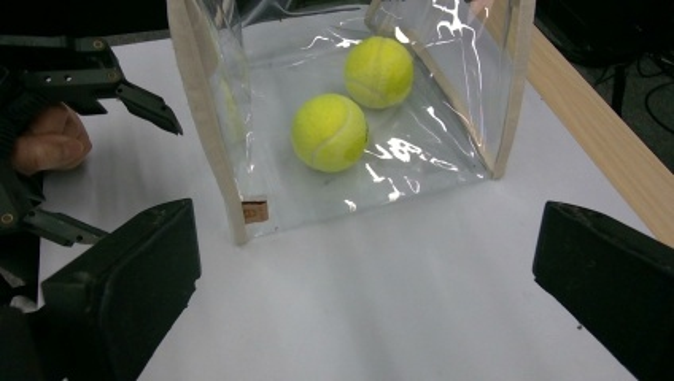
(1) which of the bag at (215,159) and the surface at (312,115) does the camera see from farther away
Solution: The surface at (312,115)
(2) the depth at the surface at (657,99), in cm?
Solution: 130.5 centimetres
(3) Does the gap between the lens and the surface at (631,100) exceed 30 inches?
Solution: Yes
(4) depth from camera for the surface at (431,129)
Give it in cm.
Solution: 35.3 centimetres
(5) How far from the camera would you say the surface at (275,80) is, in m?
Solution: 0.371 metres
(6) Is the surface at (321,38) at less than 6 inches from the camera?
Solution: No
